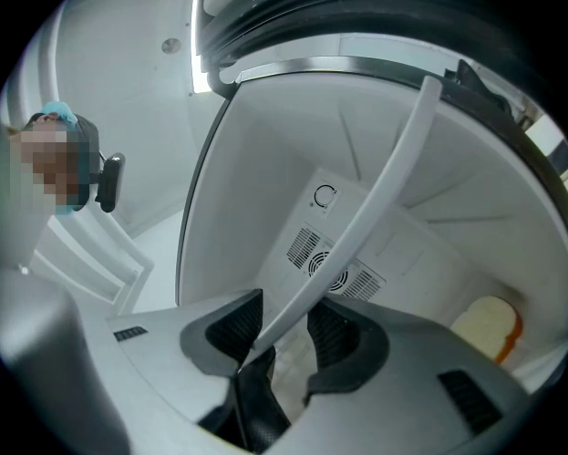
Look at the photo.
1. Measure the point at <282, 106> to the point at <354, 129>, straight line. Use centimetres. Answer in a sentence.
It's about 6.6cm.
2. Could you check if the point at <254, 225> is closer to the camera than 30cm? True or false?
true
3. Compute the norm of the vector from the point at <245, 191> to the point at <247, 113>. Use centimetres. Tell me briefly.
Somewhere around 9.8cm.
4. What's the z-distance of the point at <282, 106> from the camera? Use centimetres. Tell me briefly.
Somewhere near 10.0cm.
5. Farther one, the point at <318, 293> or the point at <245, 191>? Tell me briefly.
The point at <245, 191>, I'd say.
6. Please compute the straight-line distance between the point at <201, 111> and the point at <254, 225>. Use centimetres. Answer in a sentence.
I get 210.4cm.
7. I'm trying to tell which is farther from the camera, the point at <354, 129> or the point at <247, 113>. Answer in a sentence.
It would be the point at <247, 113>.
